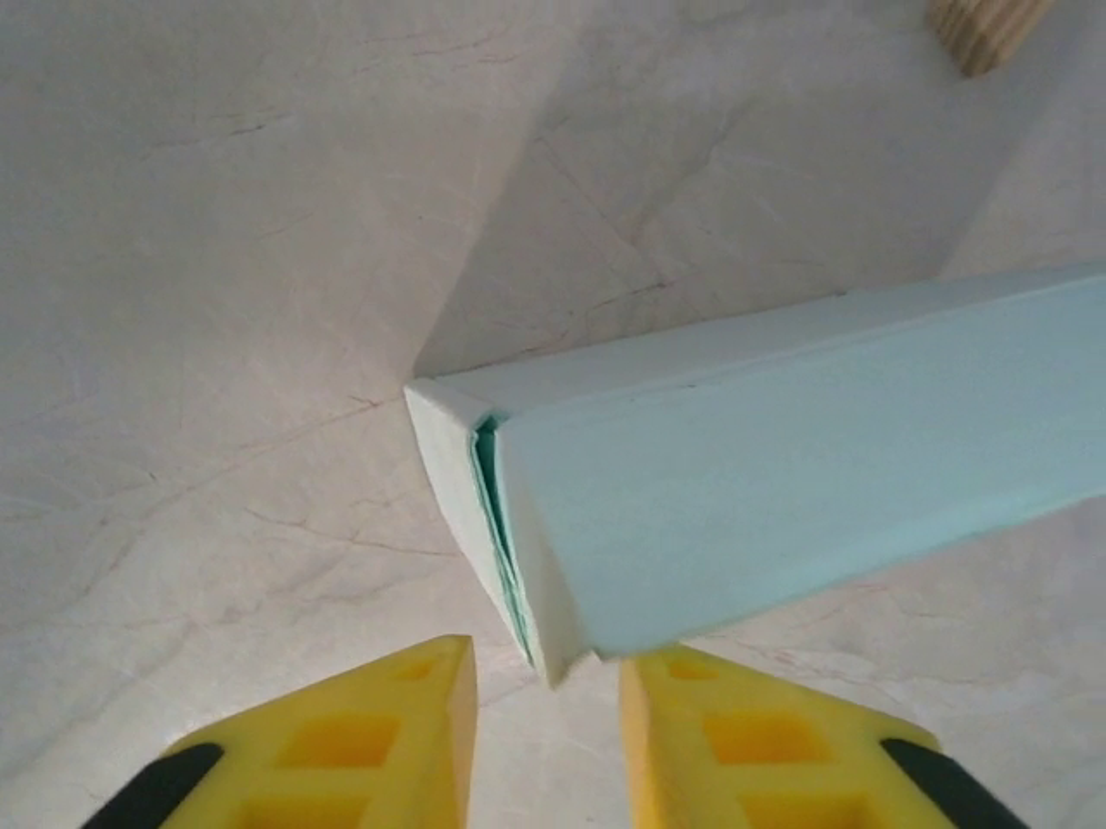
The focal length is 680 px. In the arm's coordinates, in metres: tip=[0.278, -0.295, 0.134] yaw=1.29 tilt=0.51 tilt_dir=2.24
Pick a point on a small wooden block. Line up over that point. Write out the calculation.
Small wooden block: pixel (980, 33)
Going straight down, the gripper lands at: (549, 673)
Error right in the image: about 0.182 m
Error up in the image: about 0.156 m
Image right, in the arm's axes = (cos(yaw), sin(yaw)) = (cos(1.29), sin(1.29)) = (0.277, 0.961)
Image up, in the arm's axes = (-sin(yaw), cos(yaw)) = (-0.961, 0.277)
Move = error right * image right + error up * image up = 0.182 * (0.277, 0.961) + 0.156 * (-0.961, 0.277) = (-0.100, 0.218) m
New position = tip + move = (0.278, -0.295) + (-0.100, 0.218) = (0.178, -0.077) m
Length of the move = sqrt((-0.100)^2 + 0.218^2) = 0.240 m
Lined up to begin with (within 0.02 m)? 0.240 >= 0.02, so no
